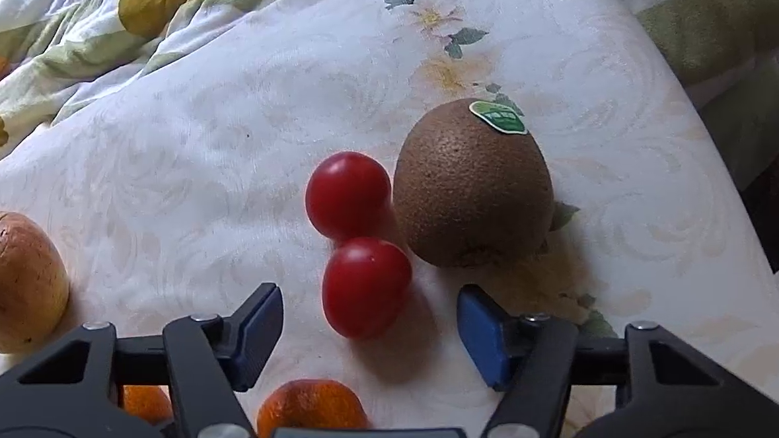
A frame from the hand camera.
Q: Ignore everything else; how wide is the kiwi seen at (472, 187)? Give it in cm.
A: 4.9 cm
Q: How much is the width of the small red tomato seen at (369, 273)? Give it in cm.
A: 2.8 cm
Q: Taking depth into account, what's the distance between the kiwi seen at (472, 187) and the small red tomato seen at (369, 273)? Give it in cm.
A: 4.2 cm
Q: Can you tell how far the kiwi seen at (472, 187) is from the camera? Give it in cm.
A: 14.1 cm
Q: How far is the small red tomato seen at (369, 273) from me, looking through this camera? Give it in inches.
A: 6.0 in
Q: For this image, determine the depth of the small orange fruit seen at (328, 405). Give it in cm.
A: 13.2 cm
